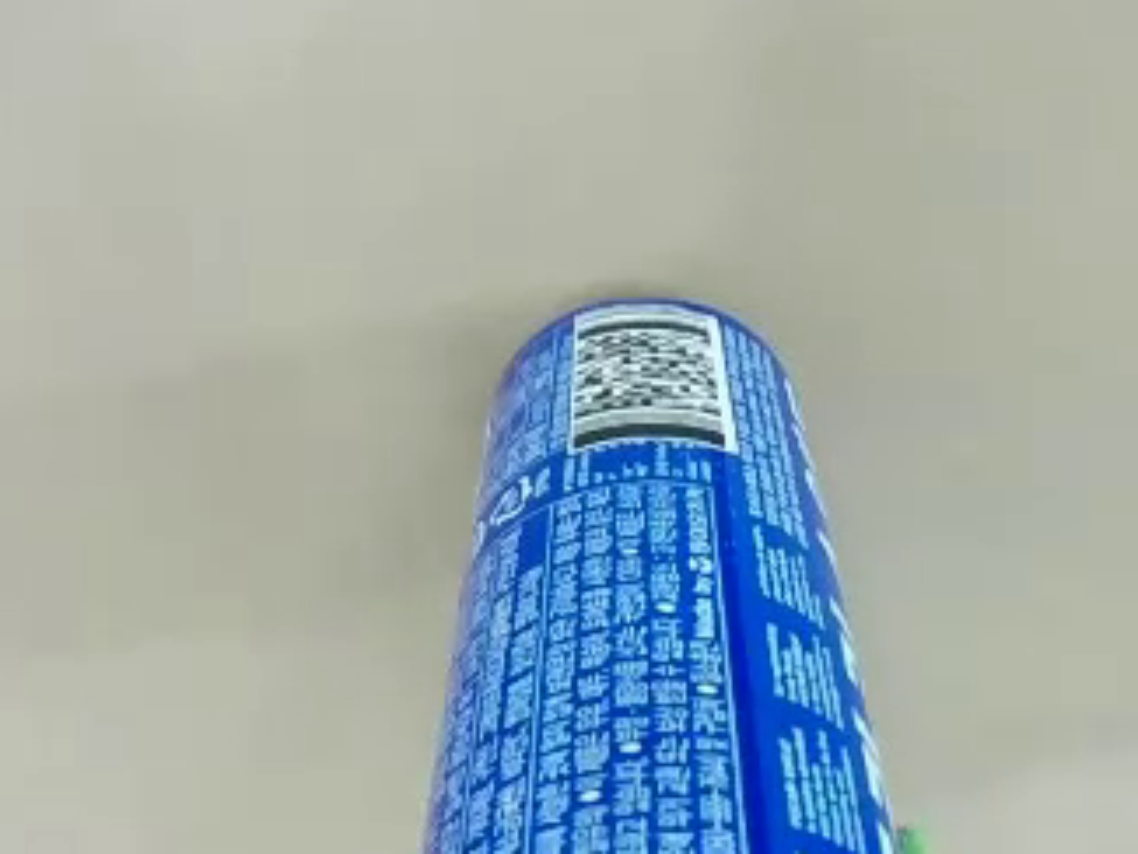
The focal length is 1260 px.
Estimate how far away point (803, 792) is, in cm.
13.8
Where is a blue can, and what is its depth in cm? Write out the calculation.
Pixel: (646, 684)
Endpoints: (439, 776), (884, 789)
Size in the image = sqrt((884 - 439)^2 + (789 - 776)^2) = 445 px
Physical size ≈ 5.3 cm
Depth = focal length * physical size / size in the image = 1260 * 5.3 / 445 = 15.0 cm
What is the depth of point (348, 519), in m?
0.231
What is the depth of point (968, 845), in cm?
30.2
